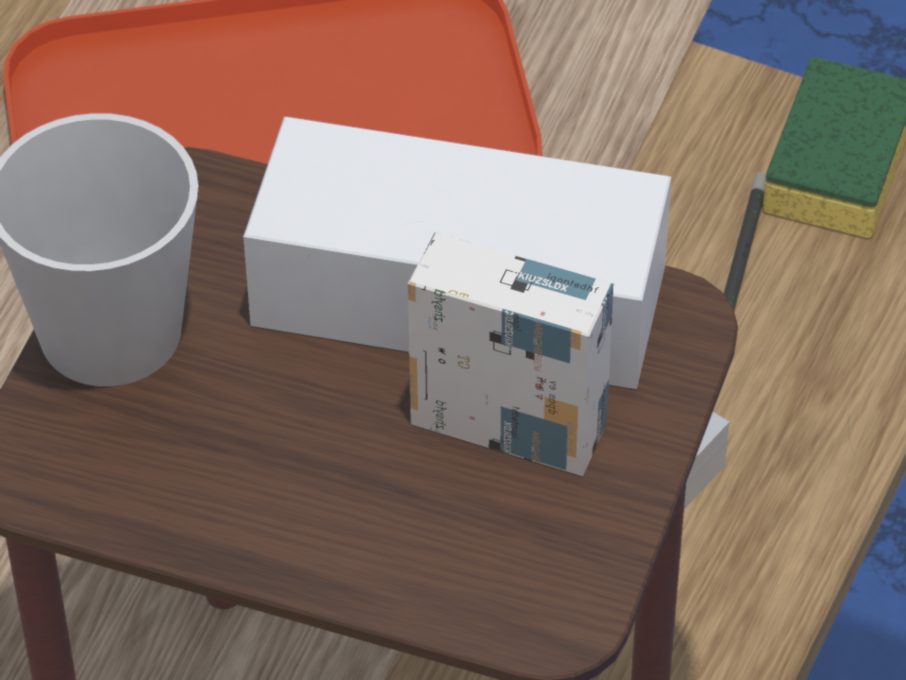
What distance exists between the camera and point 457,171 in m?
1.26

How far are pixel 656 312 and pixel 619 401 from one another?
0.05m

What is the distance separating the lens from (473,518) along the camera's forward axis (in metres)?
1.23

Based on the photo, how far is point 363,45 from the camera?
1.78 meters

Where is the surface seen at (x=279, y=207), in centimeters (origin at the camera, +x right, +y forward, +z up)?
(-6.6, 125.1, 5.0)

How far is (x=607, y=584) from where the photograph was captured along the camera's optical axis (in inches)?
47.45

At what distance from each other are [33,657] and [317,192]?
223 millimetres

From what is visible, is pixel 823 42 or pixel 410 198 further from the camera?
pixel 823 42

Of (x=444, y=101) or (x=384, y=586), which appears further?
(x=444, y=101)

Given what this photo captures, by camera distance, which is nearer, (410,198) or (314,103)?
(410,198)

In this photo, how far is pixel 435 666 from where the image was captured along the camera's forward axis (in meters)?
1.53

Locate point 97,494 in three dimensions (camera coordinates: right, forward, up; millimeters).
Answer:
(-133, 1232, -58)

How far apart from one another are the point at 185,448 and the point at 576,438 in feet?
0.49

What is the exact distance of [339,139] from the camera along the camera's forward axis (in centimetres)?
127.4

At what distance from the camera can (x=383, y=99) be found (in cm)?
175.8

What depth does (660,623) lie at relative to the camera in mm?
1441

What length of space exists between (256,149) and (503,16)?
159 millimetres
